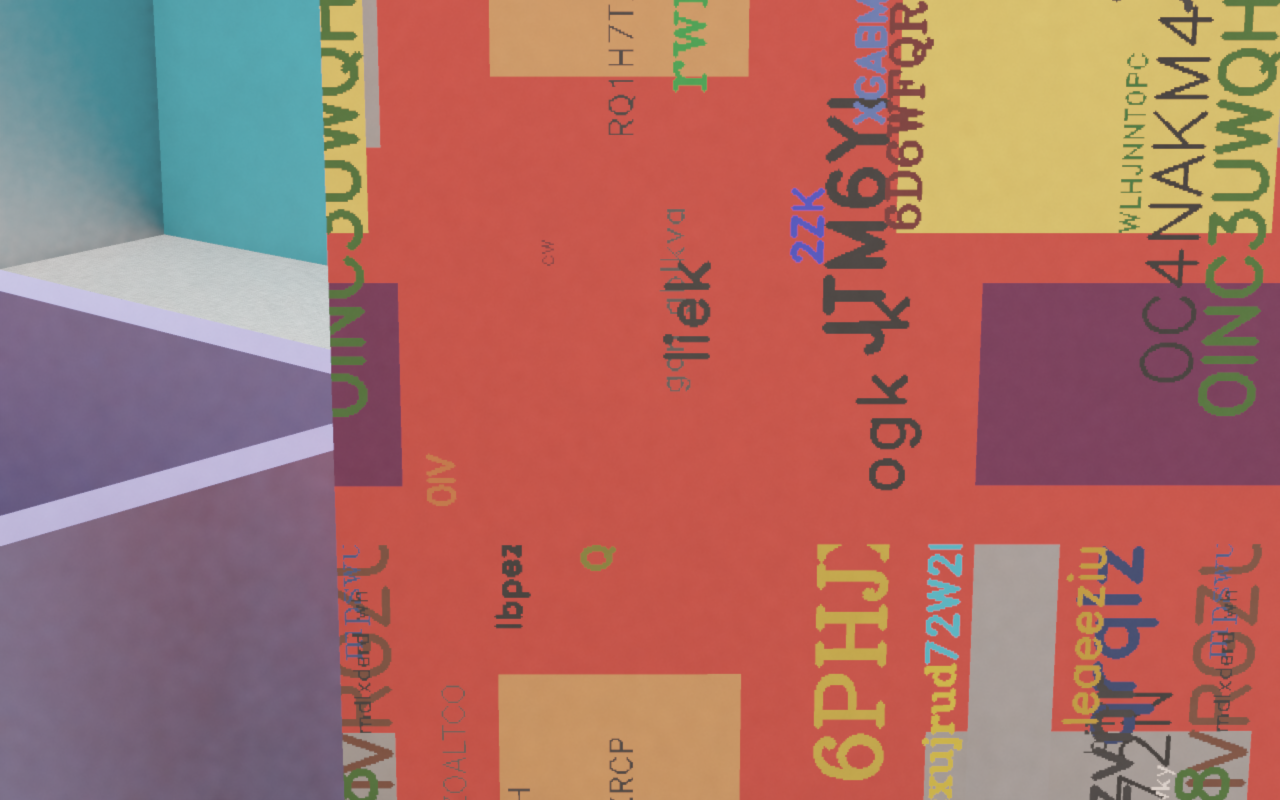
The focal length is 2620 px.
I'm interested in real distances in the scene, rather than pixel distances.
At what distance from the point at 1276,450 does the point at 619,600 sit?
0.102 m

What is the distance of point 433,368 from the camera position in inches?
15.41

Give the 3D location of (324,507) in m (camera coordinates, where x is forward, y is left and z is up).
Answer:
(0.475, 0.057, -0.020)

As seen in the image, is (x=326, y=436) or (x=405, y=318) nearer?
(x=405, y=318)

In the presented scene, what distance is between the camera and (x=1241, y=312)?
390 mm

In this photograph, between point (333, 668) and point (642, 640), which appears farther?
point (333, 668)

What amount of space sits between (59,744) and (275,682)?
0.156 ft

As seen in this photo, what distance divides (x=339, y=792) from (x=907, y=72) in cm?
19.0

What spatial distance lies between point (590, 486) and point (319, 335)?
3687mm

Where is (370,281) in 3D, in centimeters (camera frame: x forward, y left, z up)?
(38.8, 4.0, 1.8)

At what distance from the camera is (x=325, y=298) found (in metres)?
4.289

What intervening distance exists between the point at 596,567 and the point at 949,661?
0.057 m

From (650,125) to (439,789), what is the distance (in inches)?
4.32

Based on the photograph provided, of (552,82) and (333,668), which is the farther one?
(333,668)

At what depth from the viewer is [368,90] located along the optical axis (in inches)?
14.96

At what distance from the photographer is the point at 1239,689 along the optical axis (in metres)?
0.406

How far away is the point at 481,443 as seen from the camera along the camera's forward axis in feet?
1.294

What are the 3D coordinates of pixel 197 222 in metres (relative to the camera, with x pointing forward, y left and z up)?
(4.713, 0.796, 0.319)

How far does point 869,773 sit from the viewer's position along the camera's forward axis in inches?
16.11

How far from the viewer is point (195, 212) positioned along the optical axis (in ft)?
15.456

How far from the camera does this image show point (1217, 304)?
1.278ft
